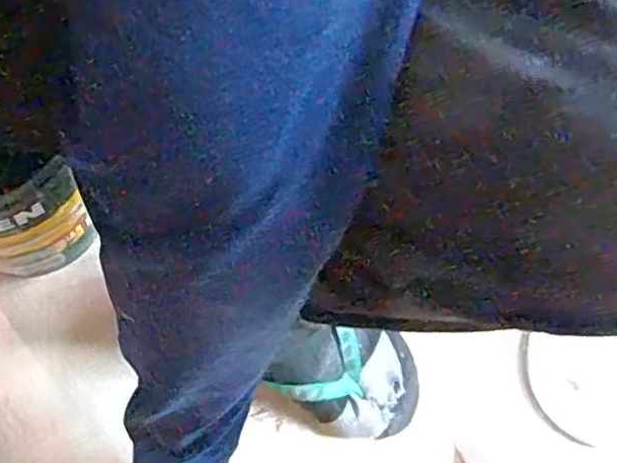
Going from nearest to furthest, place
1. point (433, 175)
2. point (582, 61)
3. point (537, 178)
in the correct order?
1. point (582, 61)
2. point (537, 178)
3. point (433, 175)

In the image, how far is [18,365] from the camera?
1.947 feet

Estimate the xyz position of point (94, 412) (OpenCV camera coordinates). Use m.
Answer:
(-0.199, 0.169, 0.608)

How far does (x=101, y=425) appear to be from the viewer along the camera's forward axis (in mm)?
606

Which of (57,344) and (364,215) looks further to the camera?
(57,344)

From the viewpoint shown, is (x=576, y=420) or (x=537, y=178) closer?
(x=537, y=178)

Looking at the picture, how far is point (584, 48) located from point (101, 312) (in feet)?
1.626

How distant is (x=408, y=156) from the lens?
1.073 ft

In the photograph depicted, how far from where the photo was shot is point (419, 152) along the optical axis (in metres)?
0.323

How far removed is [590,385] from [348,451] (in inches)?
9.19

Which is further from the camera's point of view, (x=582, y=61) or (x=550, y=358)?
(x=550, y=358)

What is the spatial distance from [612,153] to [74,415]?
0.507 m

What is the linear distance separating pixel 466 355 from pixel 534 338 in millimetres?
66

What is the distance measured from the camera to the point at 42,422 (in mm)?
588

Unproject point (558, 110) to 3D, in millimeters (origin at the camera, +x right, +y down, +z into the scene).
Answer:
(93, -44, 275)

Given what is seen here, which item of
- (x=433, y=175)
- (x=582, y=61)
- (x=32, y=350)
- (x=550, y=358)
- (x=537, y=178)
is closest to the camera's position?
(x=582, y=61)

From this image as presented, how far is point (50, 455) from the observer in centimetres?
58.0

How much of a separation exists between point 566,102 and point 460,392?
427mm

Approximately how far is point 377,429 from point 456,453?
81mm

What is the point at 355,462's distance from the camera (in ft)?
2.064

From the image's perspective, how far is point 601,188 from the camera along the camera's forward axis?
0.886 ft

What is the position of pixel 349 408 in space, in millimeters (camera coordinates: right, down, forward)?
(35, 157, 599)

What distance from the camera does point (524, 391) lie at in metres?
0.653
